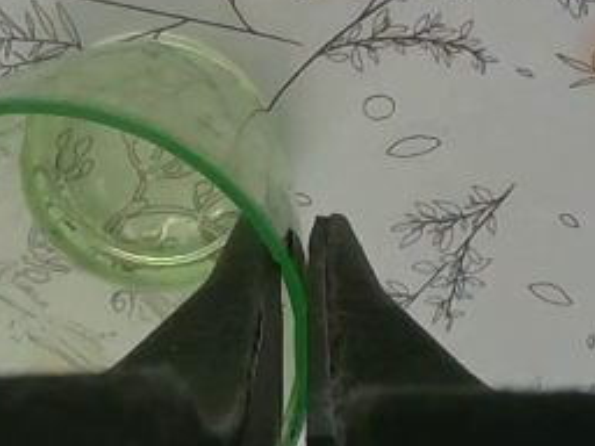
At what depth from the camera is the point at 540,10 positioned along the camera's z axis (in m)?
0.180

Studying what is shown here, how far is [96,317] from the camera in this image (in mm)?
203

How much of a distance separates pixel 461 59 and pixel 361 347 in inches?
4.32

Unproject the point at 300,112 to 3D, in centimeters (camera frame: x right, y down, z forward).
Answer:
(0.1, -2.4, 19.4)

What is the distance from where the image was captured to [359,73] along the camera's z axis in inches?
7.45

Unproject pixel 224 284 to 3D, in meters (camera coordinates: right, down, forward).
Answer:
(-0.009, 0.007, 0.110)

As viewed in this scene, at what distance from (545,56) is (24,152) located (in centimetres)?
10.9

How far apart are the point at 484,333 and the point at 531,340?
10mm

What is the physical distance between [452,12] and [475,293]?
0.063 meters

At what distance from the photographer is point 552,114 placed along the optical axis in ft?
0.617

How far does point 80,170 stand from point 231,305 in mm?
107

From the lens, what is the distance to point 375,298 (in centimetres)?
10.5

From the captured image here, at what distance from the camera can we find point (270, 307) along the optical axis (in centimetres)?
10.4

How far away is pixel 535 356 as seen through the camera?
210 mm

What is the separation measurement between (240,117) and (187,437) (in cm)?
14.8

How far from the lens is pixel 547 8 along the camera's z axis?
0.180 metres

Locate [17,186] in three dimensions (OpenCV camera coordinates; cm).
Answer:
(-5.7, -0.8, 18.9)

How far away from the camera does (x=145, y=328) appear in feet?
0.674
